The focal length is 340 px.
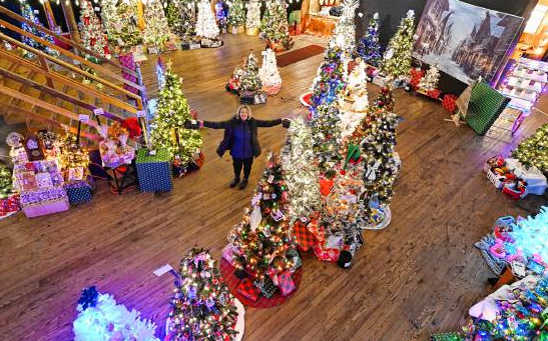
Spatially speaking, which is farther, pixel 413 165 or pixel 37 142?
pixel 413 165

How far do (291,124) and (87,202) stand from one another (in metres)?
3.99

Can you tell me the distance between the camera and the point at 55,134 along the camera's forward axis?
20.5 feet

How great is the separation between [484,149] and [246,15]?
9.89 m

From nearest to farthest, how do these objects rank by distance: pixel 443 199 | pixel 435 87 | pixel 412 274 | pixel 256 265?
pixel 256 265 < pixel 412 274 < pixel 443 199 < pixel 435 87

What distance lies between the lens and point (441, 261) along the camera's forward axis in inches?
226

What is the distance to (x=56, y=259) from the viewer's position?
16.1ft

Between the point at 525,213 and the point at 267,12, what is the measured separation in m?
9.66

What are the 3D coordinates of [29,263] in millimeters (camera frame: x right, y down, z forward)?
(-3682, 1397, 4811)

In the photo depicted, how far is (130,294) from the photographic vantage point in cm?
462

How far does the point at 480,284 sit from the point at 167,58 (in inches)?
420

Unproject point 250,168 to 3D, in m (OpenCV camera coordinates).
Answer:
(-0.50, -0.05, 6.85)

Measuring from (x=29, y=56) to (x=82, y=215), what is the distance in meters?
5.45

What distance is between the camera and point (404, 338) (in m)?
4.66

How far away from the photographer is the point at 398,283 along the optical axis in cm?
532

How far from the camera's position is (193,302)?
354 cm

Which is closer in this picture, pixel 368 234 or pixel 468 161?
pixel 368 234

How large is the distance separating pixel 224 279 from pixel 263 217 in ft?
4.54

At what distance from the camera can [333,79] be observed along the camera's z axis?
6.76m

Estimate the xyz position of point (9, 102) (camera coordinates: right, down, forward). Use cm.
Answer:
(-484, -125, 570)

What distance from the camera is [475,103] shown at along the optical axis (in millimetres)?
9247

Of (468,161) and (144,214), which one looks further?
(468,161)

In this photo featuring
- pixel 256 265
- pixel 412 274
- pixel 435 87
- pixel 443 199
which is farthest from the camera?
pixel 435 87
